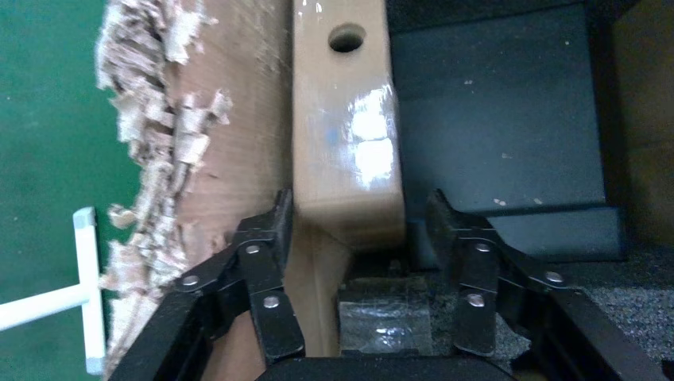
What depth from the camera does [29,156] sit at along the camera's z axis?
342 mm

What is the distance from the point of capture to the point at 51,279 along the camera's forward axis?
1.160 ft

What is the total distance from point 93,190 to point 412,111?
0.31m

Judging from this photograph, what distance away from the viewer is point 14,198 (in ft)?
1.15

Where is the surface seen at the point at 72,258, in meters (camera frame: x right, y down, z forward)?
(-0.268, 0.064, 0.346)

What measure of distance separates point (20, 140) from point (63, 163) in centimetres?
5.4

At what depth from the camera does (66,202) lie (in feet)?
1.11

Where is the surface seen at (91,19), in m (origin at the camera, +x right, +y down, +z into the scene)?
(-0.227, -0.162, 0.316)

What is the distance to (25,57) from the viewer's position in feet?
1.09

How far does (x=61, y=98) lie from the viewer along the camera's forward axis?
32.9cm

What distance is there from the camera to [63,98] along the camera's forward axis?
1.078 feet

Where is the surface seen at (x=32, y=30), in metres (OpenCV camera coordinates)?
(-0.291, -0.157, 0.328)

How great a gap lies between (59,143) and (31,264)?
133 mm

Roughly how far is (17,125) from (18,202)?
77mm

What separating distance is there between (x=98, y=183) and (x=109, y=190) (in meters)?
0.01

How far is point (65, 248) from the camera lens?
1.135 ft

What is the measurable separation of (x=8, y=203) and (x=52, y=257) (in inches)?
2.83

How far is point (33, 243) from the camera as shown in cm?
35.2
